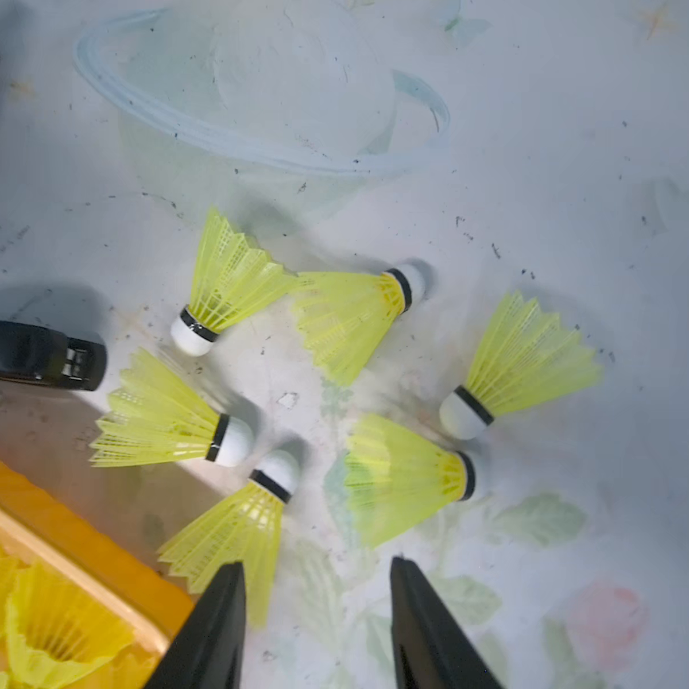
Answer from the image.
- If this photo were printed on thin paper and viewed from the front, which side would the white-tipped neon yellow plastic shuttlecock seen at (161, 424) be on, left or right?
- left
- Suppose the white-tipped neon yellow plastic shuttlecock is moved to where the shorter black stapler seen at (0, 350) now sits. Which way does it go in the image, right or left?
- left
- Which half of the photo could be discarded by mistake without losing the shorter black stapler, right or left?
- right
